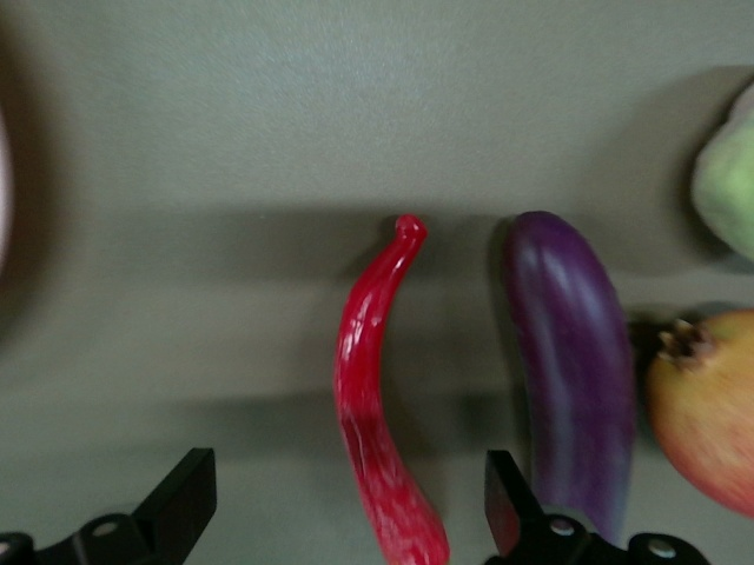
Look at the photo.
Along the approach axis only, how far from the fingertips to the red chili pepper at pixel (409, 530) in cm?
1.8 cm along the approach axis.
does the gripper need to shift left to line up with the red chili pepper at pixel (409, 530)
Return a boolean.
False
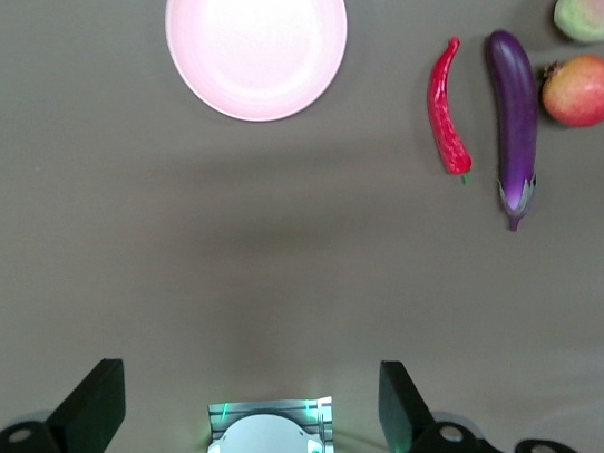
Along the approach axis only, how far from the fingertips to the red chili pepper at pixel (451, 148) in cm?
36.7 cm along the approach axis.
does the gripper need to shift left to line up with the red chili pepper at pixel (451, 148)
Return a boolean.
False
